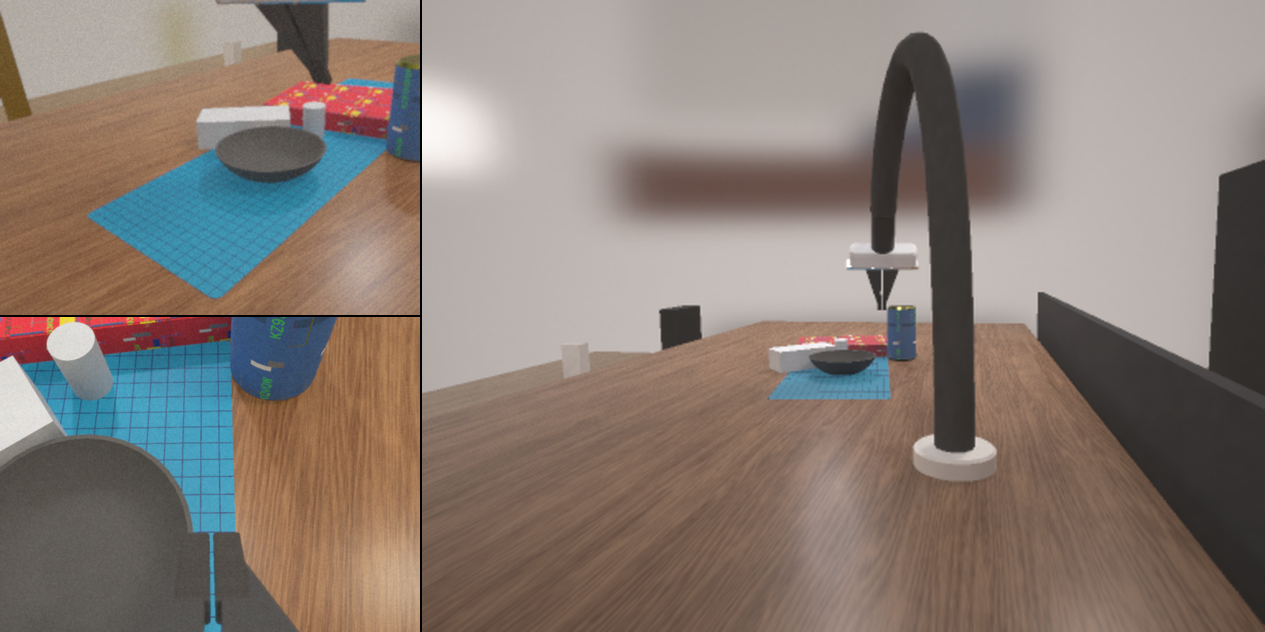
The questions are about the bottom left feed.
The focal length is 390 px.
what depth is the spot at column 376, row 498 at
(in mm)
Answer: 263 millimetres or so.
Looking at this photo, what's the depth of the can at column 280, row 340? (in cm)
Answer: Maybe 22.7 centimetres.
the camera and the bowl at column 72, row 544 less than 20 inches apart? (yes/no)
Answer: Yes
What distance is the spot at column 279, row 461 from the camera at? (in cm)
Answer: The spot at column 279, row 461 sits about 27.4 centimetres away.
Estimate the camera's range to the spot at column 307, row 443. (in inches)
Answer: It's 11.0 inches away.
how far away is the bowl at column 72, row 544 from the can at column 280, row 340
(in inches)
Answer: About 7.1 inches, straight-line.
